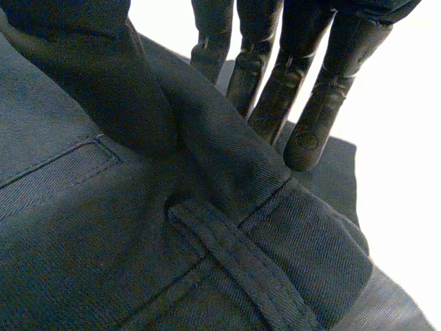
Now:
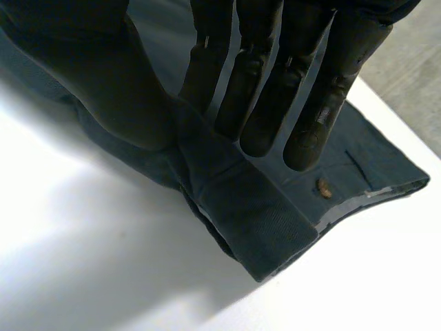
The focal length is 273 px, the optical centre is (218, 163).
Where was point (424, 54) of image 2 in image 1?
out of view
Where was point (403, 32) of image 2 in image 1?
out of view
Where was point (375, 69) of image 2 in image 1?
out of view
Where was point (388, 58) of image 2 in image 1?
out of view
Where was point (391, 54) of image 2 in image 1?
out of view
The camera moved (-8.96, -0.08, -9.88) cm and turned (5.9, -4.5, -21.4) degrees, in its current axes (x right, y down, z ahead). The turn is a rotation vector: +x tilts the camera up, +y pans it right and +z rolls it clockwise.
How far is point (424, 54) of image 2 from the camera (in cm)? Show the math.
Same point in image 1: out of view, so can't triangulate
Depth by eye ~ 62.0 cm
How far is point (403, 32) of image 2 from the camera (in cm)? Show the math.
Same point in image 1: out of view, so can't triangulate
Depth by eye ~ 64.5 cm
